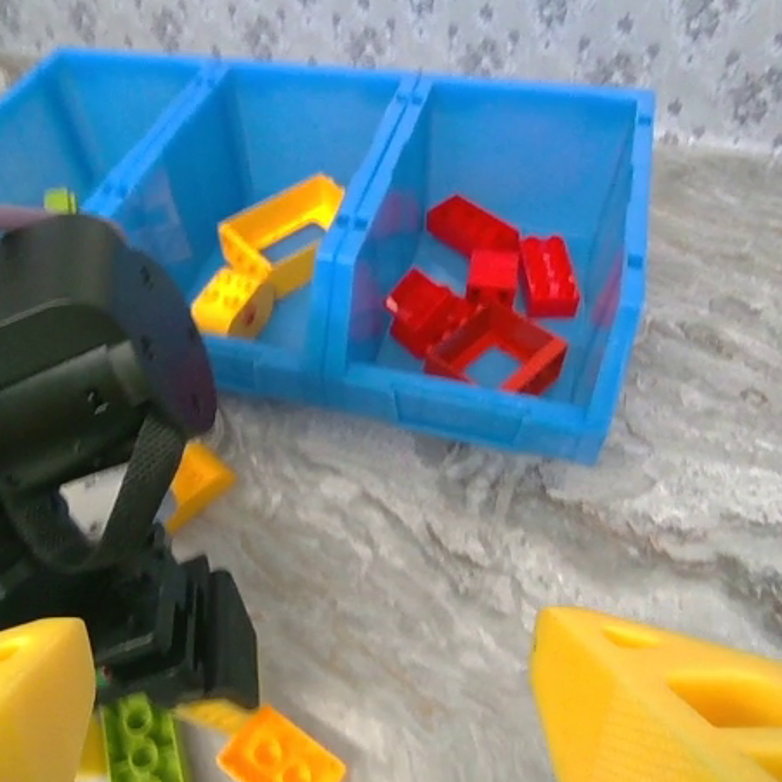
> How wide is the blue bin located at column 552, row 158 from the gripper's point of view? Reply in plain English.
The real-world width of the blue bin located at column 552, row 158 is close to 14.7 cm.
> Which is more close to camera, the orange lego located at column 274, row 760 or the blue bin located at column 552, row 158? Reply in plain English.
From the camera's viewpoint, the closer of the orange lego located at column 274, row 760 and the blue bin located at column 552, row 158 is the orange lego.
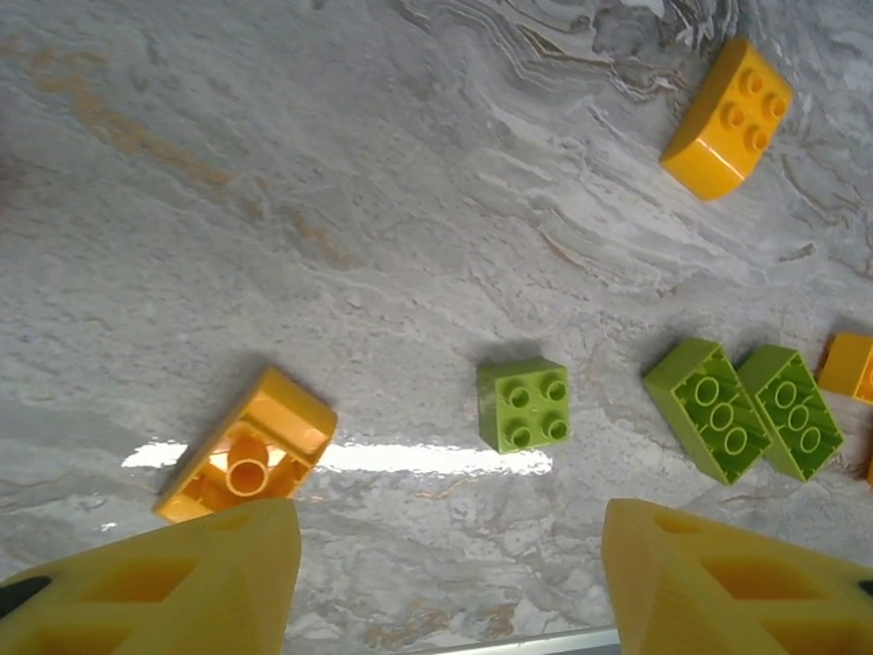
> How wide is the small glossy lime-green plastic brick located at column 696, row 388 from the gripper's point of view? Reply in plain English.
The real-world width of the small glossy lime-green plastic brick located at column 696, row 388 is close to 3.6 cm.
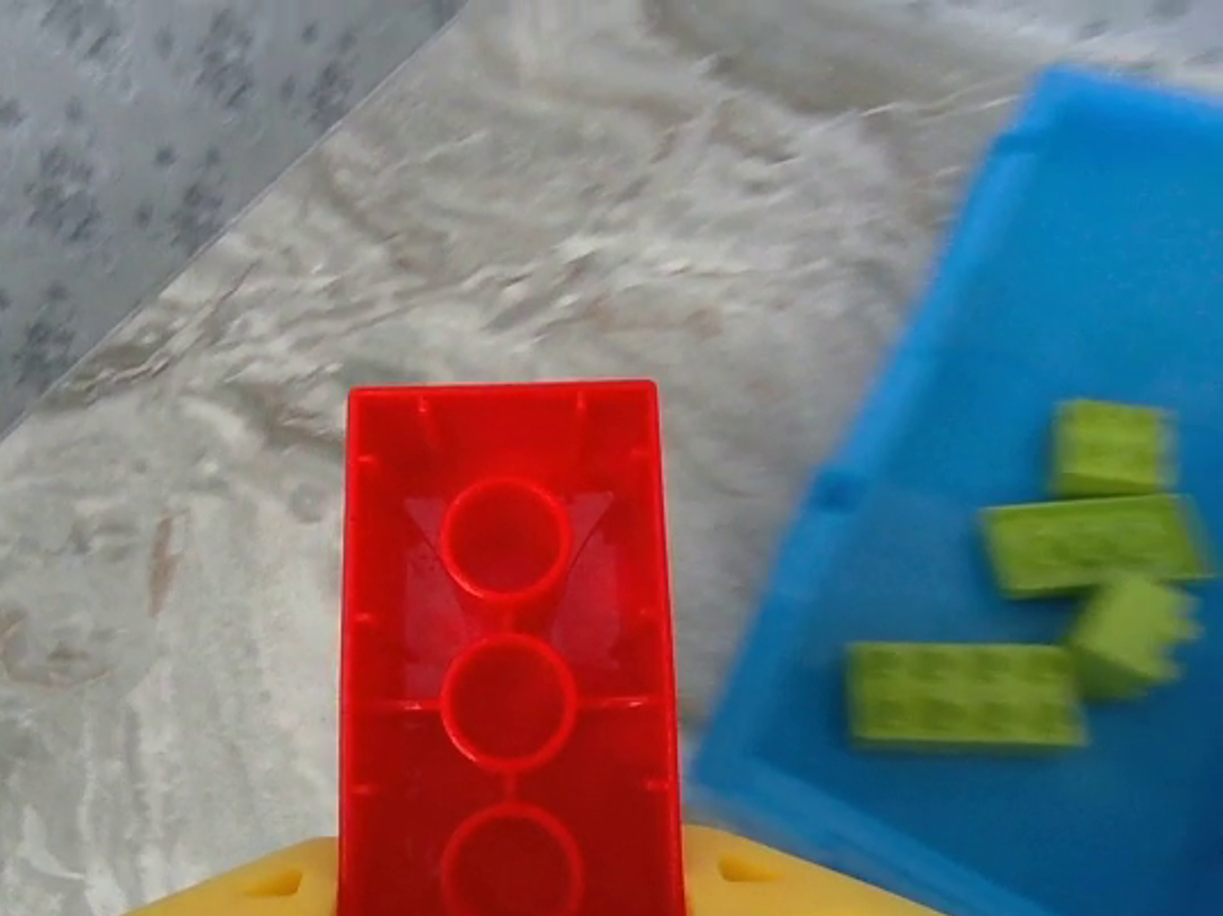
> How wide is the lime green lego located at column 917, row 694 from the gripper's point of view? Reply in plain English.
The real-world width of the lime green lego located at column 917, row 694 is close to 3.3 cm.
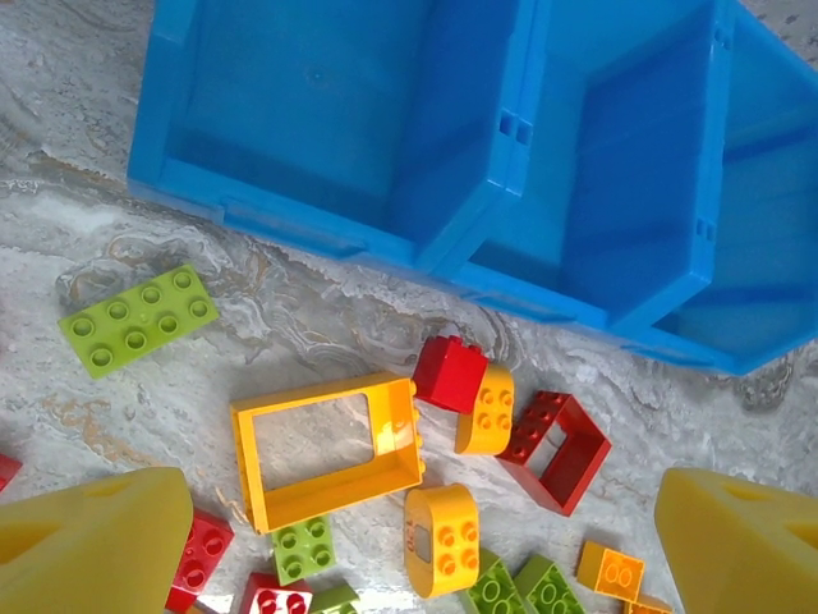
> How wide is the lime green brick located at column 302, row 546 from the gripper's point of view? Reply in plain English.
The real-world width of the lime green brick located at column 302, row 546 is close to 3.1 cm.
